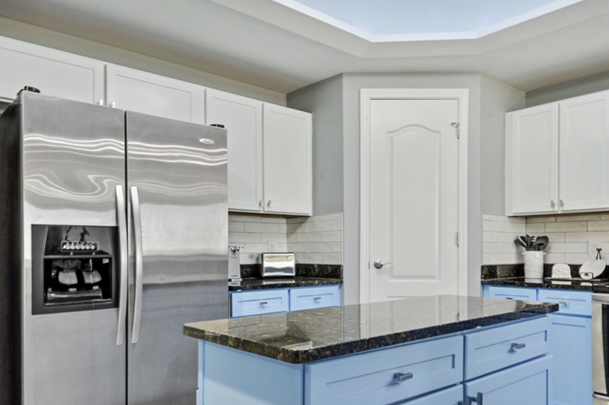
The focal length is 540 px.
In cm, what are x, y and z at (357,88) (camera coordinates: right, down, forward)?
(40, -84, 403)

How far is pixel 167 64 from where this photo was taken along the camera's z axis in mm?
3868

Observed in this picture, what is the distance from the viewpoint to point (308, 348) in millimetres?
1236

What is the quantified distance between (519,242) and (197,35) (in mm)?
2743

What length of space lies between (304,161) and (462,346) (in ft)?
8.93

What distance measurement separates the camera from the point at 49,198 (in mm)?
2467

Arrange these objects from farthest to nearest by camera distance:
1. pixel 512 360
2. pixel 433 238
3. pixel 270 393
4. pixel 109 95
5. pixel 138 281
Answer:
pixel 433 238
pixel 109 95
pixel 138 281
pixel 512 360
pixel 270 393

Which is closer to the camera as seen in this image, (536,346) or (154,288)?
(536,346)

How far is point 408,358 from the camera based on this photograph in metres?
1.48

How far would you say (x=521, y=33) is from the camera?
10.6 feet

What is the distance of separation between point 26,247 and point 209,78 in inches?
82.1

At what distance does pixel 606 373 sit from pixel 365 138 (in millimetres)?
2208

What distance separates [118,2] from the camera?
297cm

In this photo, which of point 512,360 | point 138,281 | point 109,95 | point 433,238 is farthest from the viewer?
point 433,238

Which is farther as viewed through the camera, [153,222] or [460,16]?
[460,16]

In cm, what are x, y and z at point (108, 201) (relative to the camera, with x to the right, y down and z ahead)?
(-91, 0, 263)

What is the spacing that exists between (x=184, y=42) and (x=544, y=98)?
2.75 m

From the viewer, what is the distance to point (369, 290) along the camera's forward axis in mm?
3875

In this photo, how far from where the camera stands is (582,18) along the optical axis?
116 inches

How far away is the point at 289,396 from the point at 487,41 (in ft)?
9.32

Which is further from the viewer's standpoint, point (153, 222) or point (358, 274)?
point (358, 274)

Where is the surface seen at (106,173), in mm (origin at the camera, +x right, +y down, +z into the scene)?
(-920, -130, 2638)

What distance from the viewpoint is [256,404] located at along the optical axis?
4.56 ft
